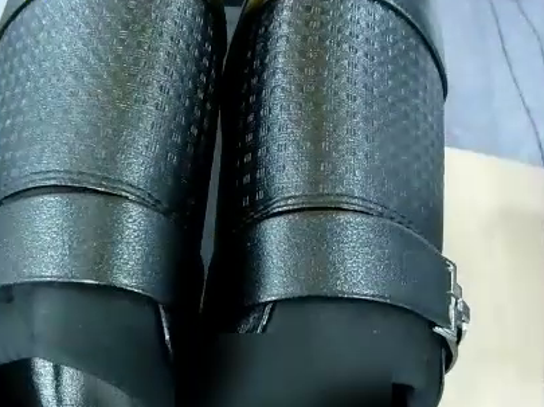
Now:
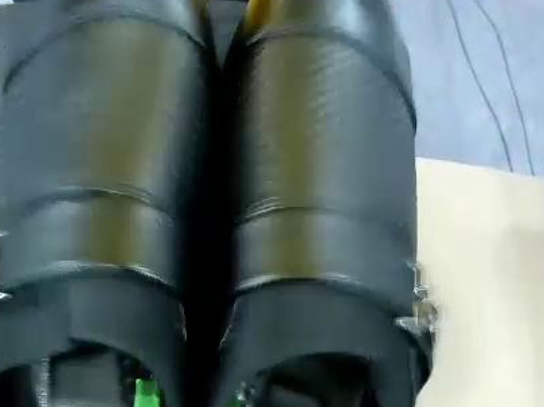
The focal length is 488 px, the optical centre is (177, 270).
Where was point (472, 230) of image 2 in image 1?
[462, 207]
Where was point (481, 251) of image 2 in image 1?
[470, 227]
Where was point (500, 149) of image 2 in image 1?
[536, 153]
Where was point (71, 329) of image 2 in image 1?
moved
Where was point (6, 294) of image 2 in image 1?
moved
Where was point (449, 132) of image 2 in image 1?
[486, 134]
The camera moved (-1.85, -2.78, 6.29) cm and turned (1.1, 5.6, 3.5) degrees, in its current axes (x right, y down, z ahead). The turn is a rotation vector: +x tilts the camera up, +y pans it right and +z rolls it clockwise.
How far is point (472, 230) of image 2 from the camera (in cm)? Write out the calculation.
Match in image 1: (462, 207)
Lens distortion: too large to triangulate
Depth by eye ≈ 30.3 cm
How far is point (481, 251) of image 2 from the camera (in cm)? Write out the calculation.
Match in image 1: (470, 227)
Lens distortion: too large to triangulate
Depth by eye ≈ 30.1 cm
